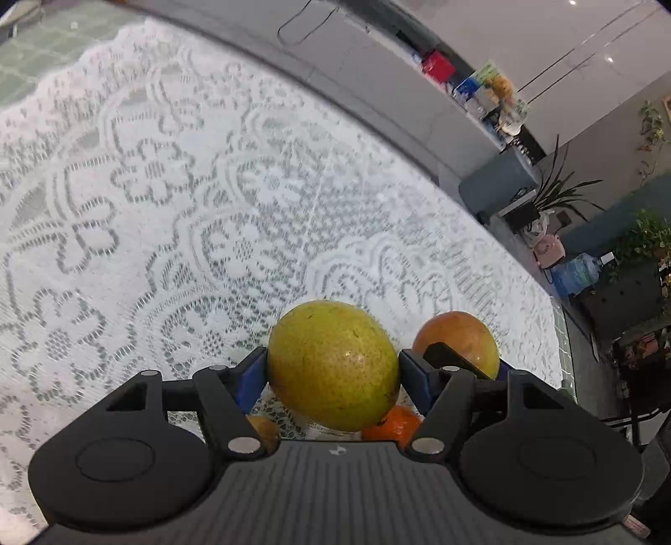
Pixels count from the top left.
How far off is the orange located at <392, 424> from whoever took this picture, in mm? approximately 191 millimeters
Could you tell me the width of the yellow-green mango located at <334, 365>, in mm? approximately 57 millimeters
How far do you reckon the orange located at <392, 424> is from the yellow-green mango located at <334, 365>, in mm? approximately 103 millimeters
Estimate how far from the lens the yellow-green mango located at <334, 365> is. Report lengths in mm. approximately 120 millimeters
